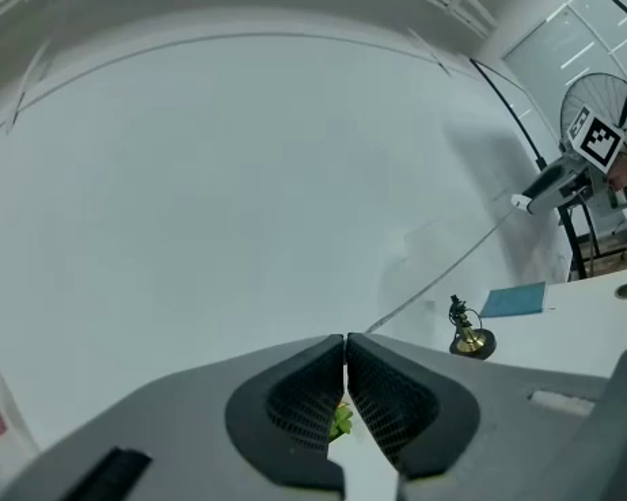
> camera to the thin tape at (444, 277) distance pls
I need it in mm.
Roughly 592mm from the viewpoint.
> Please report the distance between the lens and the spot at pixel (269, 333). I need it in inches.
Roughly 18.2in from the viewpoint.
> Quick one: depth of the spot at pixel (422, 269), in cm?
Estimated at 57.6cm.
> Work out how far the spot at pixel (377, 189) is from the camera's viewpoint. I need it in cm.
It's about 57.9cm away.
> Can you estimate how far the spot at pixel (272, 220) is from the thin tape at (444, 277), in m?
Roughly 0.563m.
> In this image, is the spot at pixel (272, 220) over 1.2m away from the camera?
nope
